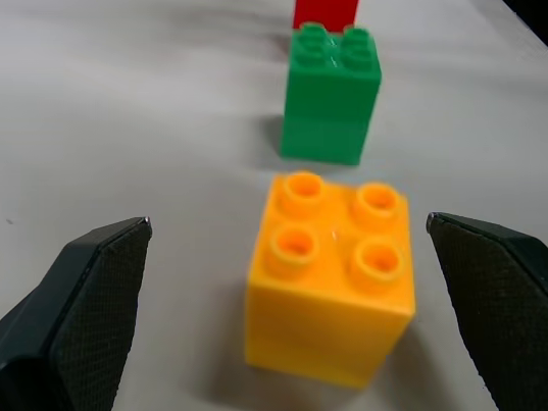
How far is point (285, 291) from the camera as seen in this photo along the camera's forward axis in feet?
0.26

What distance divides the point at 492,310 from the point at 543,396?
0.02m

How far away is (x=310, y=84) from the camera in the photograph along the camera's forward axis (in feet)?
0.46

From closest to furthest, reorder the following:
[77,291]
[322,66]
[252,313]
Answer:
[77,291] < [252,313] < [322,66]

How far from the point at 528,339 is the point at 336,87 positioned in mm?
99

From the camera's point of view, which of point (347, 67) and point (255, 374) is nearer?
point (255, 374)

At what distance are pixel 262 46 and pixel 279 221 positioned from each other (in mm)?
165

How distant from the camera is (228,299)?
0.370ft

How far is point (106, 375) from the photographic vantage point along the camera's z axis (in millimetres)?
69

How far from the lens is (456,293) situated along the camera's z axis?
0.09 meters

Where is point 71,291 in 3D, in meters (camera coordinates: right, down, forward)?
(-0.032, 0.014, 0.062)

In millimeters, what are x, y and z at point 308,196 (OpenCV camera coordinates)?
(8, -2, 94)

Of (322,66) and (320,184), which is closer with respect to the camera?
(320,184)

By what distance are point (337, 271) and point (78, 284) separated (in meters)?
0.05

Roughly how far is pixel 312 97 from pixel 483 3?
23.3cm

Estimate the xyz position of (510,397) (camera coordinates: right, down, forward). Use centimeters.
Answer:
(4.1, 3.4, 7.1)

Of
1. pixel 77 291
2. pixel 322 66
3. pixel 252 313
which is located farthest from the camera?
pixel 322 66

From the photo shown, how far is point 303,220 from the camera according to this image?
91mm

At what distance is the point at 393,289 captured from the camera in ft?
0.26

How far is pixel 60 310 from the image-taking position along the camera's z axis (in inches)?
2.30

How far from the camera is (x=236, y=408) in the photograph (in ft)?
0.31

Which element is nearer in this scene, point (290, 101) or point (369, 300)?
point (369, 300)

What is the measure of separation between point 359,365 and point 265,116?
0.392 feet
